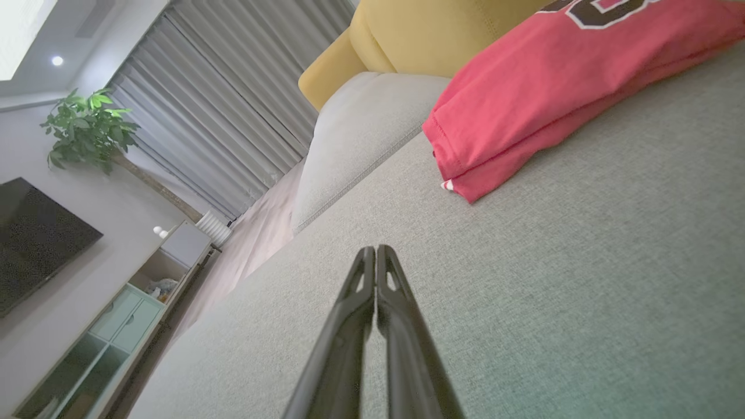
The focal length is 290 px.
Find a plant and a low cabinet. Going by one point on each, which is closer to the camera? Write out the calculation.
Plant: pixel (88, 124), depth ≈ 236.8 cm
Low cabinet: pixel (117, 326), depth ≈ 176.6 cm
Comparison: 176.6 < 236.8
Closer to the camera: low cabinet
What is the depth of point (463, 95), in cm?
25.4
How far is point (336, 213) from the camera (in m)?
0.42
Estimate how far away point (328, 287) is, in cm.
28.8
